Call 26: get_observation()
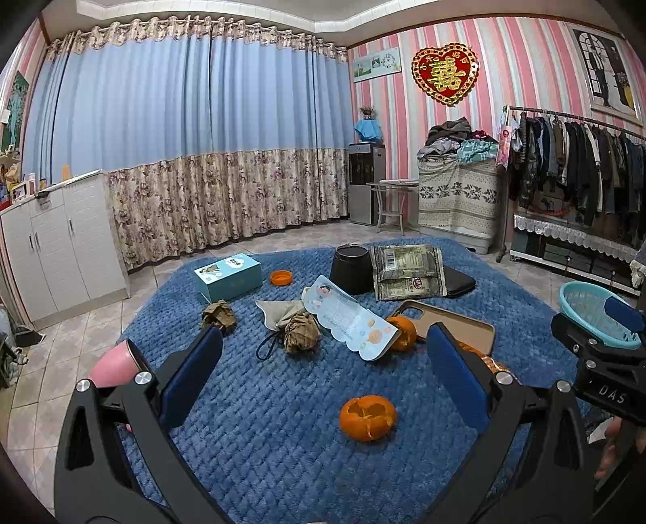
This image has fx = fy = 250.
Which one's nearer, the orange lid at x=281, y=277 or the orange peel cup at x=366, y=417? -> Should be the orange peel cup.
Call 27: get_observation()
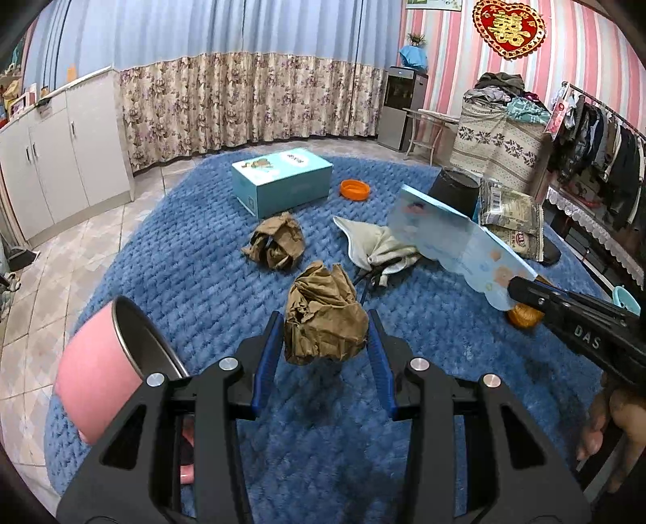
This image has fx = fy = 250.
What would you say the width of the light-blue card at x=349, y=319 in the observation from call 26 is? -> Somewhere near 5.5cm.
